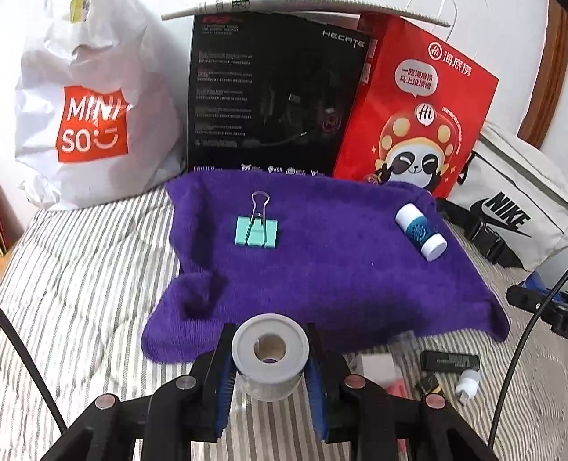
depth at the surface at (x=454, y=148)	14.2 inches
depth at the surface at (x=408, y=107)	12.5 inches
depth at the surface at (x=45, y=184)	9.1 inches
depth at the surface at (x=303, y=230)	12.1 inches
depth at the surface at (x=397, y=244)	12.8 inches
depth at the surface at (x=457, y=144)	14.0 inches
